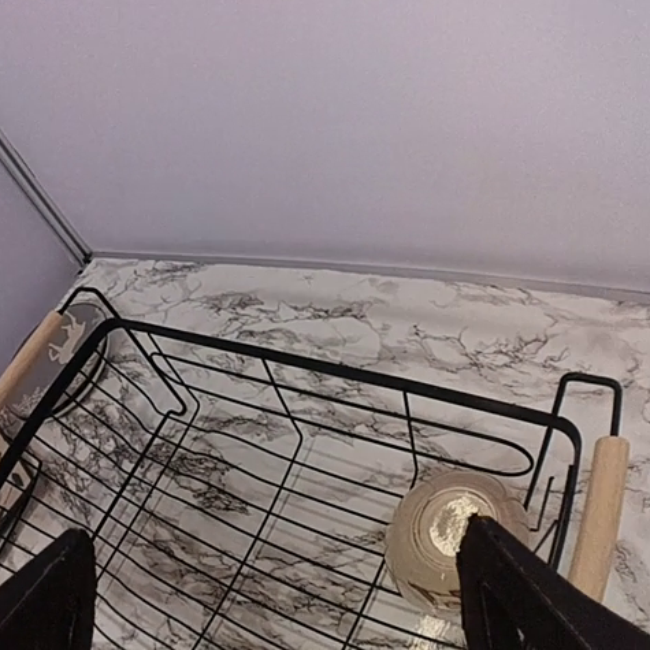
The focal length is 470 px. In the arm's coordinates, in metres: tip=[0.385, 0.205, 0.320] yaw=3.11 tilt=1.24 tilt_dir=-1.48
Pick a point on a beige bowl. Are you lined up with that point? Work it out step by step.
Beige bowl: at (431, 519)
Spot straight below the gripper: (406, 636)
Offset right in the picture ≈ 0.035 m
Offset up in the picture ≈ 0.072 m
Picture right, in the arm's axes = (cos(yaw), sin(yaw)) = (cos(3.11), sin(3.11)) = (-1.000, 0.032)
Picture up, in the arm's axes = (-sin(yaw), cos(yaw)) = (-0.032, -1.000)
Move = offset right × picture right + offset up × picture up = 0.035 × (-1.000, 0.032) + 0.072 × (-0.032, -1.000) = (-0.037, -0.071) m
Goal = tip + move = (0.385, 0.205) + (-0.037, -0.071) = (0.348, 0.134) m
Distance to move = √((-0.037)² + (-0.071)²) = 0.080 m
Lined up (within 0.02 m)? 0.080 ≥ 0.02, so no
